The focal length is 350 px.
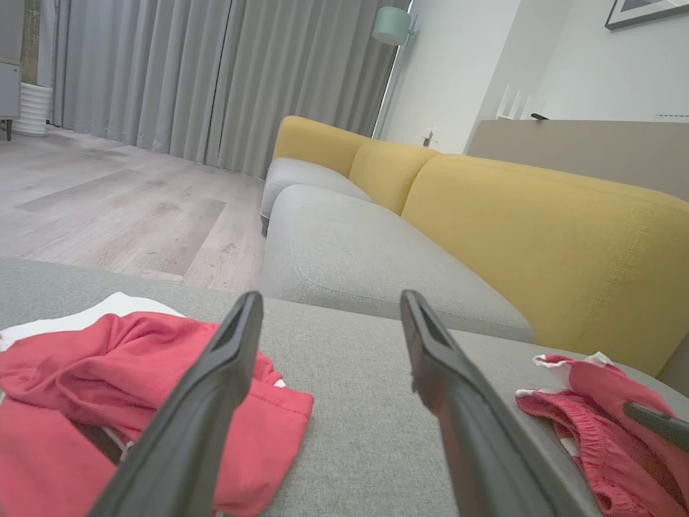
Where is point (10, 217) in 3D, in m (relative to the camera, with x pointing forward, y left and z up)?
(1.198, 1.218, 0.153)

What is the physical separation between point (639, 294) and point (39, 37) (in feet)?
11.957

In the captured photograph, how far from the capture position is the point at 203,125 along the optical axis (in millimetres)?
3293

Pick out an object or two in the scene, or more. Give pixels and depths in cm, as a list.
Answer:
- yellow backrest (551, 229): 86.5 cm

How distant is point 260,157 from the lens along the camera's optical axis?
3499 millimetres

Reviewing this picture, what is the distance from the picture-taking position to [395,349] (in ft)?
1.296

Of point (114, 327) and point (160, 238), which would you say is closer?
point (114, 327)

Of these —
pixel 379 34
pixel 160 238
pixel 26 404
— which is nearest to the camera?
pixel 26 404

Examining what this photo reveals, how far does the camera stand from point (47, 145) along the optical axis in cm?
232.0

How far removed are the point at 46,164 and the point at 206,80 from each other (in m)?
1.719

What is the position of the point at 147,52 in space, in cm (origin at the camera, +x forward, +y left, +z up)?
(301.1, 171.7, 180.6)

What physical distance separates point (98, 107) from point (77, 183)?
1.785m

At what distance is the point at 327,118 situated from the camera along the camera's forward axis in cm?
351.3

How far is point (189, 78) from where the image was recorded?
10.308 ft

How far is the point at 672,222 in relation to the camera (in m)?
0.686

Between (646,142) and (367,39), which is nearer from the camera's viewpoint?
(646,142)

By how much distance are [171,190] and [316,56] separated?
202.7 cm

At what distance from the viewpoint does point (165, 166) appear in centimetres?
274.7
